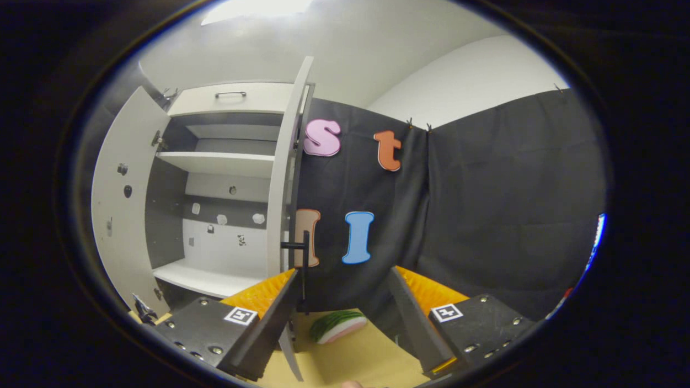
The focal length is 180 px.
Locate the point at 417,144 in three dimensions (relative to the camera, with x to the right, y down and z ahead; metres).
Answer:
(0.462, -0.357, 1.027)

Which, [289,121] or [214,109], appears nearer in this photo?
[289,121]

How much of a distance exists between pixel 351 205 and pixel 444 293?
2.439 ft

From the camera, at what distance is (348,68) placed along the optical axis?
53.54 inches

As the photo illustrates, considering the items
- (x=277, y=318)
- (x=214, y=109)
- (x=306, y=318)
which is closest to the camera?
(x=277, y=318)

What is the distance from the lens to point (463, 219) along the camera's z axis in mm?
736

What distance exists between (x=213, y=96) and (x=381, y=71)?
1.69 meters

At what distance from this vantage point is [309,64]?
0.22 m

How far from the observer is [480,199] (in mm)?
671

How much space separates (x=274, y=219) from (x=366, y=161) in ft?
2.49

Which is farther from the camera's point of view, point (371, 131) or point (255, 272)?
point (371, 131)

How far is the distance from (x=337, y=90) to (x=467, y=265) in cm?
216.5

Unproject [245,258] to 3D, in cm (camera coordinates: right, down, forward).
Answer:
(-41.8, 30.5, 61.7)

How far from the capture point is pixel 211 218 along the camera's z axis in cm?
57.1

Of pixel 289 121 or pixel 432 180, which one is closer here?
pixel 289 121

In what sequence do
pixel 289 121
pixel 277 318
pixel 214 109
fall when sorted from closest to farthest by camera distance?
pixel 277 318 < pixel 289 121 < pixel 214 109

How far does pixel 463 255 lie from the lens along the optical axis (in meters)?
0.68

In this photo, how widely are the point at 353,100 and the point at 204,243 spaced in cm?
220.2

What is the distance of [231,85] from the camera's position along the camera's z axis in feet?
1.21

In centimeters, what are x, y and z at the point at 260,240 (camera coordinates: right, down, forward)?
(-35.1, 22.0, 65.2)

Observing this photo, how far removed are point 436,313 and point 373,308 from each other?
104.0 centimetres

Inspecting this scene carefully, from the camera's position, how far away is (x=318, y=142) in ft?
2.60

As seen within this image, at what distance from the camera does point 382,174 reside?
0.91m
